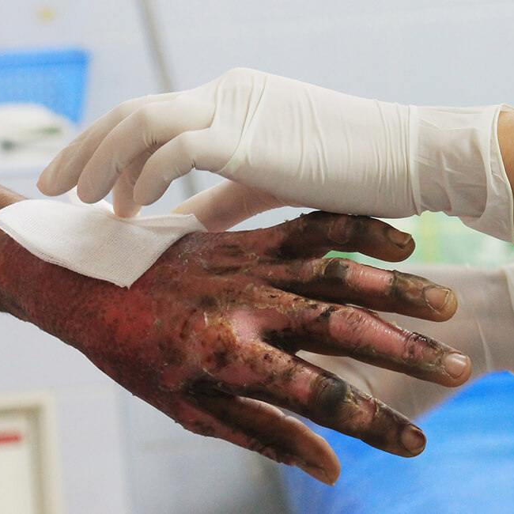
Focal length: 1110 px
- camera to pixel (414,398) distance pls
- About 63.9 centimetres
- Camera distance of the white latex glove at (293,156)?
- About 46.3 centimetres
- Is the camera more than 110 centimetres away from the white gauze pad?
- No
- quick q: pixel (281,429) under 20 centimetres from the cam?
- No
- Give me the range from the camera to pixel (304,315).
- About 42.6 centimetres
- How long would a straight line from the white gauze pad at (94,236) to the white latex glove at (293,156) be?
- About 9.2 centimetres
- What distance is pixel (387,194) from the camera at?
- About 47.1 centimetres
